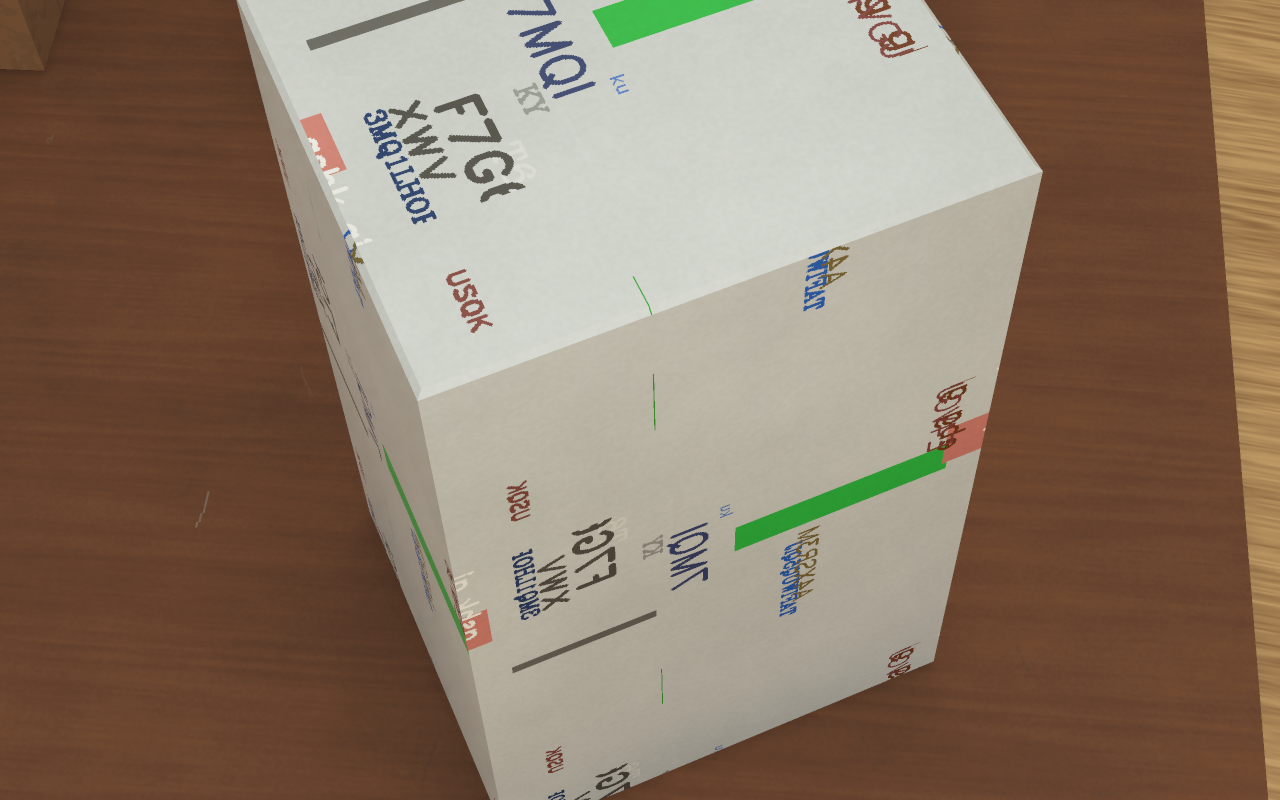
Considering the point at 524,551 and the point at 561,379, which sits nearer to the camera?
the point at 561,379

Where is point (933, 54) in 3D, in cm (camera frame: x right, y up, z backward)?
(3.5, 4.2, -25.2)

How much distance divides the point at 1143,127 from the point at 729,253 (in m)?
0.203

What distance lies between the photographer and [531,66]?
0.252 meters

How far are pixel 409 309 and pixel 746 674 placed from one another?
0.371 ft

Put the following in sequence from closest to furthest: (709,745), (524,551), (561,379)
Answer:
(561,379) < (524,551) < (709,745)

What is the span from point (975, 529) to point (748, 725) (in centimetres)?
5.7

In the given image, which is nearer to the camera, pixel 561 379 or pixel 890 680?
pixel 561 379

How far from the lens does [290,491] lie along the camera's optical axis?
37.4cm

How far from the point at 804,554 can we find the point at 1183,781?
0.087m

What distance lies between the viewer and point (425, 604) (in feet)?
1.058

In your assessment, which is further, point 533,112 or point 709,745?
point 709,745

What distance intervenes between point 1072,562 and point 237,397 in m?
0.153

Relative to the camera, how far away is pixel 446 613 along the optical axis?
29.1 centimetres

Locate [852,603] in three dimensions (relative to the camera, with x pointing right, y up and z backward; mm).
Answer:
(32, -31, -319)

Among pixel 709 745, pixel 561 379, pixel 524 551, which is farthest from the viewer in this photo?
pixel 709 745

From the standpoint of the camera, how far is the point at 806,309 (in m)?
0.245

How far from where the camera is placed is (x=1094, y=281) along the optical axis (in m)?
0.395

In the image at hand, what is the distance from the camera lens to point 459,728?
1.143 ft

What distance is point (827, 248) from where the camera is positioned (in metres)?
0.237

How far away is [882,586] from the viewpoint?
12.54 inches

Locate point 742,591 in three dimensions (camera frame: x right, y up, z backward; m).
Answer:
(0.015, -0.027, -0.300)

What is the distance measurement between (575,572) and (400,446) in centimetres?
2.9
